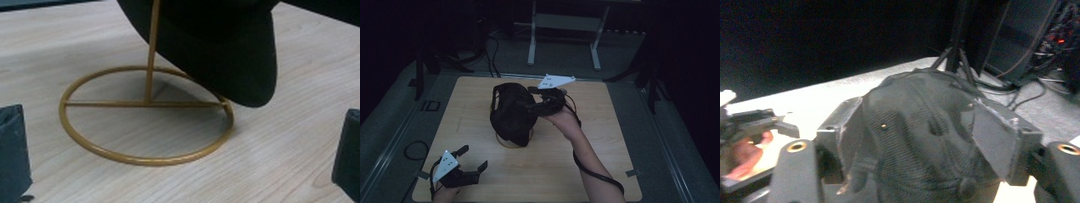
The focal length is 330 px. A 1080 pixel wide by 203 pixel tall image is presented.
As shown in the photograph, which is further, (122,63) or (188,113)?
(122,63)

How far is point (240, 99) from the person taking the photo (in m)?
0.263

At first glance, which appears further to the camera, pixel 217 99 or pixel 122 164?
pixel 217 99

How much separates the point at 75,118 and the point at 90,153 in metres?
0.046

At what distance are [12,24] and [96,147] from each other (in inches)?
11.92

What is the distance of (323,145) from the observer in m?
0.289

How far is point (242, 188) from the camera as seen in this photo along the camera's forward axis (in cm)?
23.2

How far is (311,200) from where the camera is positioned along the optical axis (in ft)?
0.758

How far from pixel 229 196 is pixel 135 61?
21.4 centimetres

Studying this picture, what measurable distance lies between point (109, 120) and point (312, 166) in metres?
0.170

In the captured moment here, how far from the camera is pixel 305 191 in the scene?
238 mm

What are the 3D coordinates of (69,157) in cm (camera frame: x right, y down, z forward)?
(-8.3, 4.2, 23.5)

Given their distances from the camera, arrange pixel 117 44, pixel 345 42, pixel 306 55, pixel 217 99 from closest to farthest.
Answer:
pixel 217 99 < pixel 117 44 < pixel 306 55 < pixel 345 42

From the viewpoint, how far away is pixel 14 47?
385 millimetres

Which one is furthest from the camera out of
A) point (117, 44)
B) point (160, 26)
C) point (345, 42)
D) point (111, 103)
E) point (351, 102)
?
point (345, 42)

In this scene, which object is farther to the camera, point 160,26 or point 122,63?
point 122,63

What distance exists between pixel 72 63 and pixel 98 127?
128 mm

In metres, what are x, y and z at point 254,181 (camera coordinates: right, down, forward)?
(0.054, 0.058, 0.240)

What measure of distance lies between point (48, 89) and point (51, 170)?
11.8 cm

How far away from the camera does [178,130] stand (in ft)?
0.916

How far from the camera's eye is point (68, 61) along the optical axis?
1.198ft

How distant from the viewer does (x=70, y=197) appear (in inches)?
8.05

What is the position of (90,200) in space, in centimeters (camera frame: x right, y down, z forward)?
(-5.8, 6.4, 20.4)
